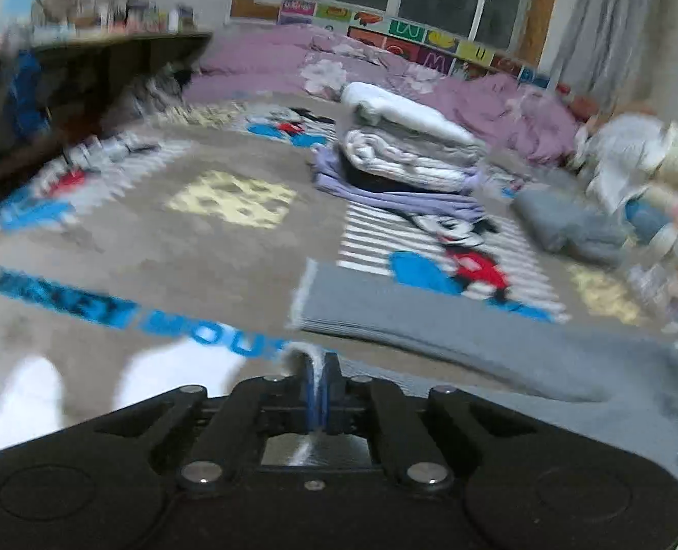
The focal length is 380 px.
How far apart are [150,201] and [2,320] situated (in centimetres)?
24.3

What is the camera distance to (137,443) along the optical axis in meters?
0.063

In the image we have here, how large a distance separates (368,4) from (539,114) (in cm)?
90.1

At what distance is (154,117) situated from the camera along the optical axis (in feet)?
2.364

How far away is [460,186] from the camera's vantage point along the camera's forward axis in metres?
0.574

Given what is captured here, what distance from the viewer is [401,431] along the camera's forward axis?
75mm

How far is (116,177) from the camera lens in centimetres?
45.1

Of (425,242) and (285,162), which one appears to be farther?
(285,162)

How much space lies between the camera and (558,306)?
43.4 cm

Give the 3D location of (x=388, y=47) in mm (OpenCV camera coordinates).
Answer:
(242, -1033, 1510)

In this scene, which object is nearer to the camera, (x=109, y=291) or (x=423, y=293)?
(x=109, y=291)

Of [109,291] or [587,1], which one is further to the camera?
[587,1]

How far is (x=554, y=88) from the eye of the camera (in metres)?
1.520

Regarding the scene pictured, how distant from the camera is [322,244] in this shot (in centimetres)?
41.9

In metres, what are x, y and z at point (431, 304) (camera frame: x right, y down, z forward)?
(0.090, 0.029, 0.366)

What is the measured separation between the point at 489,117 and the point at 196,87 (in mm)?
1207

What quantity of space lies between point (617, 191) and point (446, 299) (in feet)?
3.533

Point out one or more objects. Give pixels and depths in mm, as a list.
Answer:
- purple floral quilt [421,76]: 1448 mm
- Mickey Mouse blanket [191,245]: 360 mm
- grey ribbed knit garment [457,332]: 341 mm
